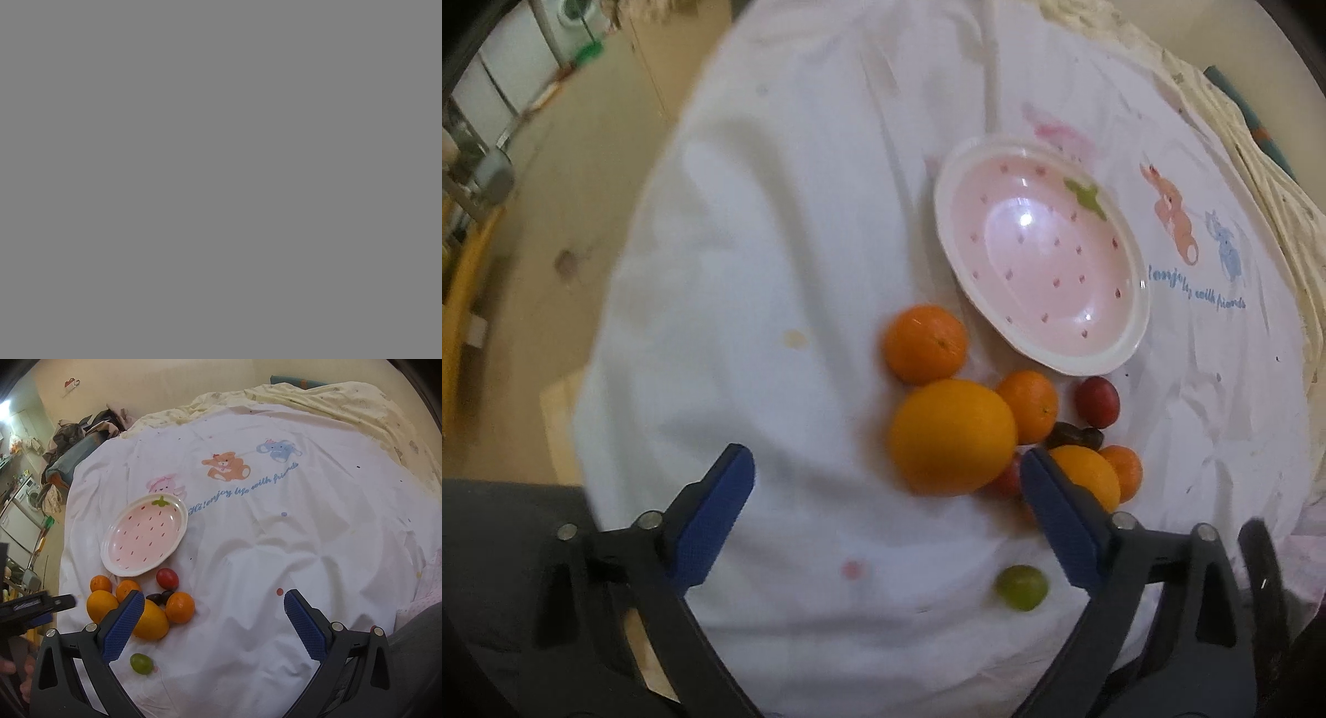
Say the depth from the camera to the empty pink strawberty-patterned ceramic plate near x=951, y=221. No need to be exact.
20 centimeters
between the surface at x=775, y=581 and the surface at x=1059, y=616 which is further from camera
The surface at x=1059, y=616
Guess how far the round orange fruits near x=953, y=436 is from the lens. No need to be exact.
14 centimeters
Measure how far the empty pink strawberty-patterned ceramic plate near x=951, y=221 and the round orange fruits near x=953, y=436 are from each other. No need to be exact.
14 centimeters
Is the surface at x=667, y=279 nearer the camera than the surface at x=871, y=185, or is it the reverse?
The surface at x=667, y=279
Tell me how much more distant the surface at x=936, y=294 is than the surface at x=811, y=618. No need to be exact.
7 centimeters
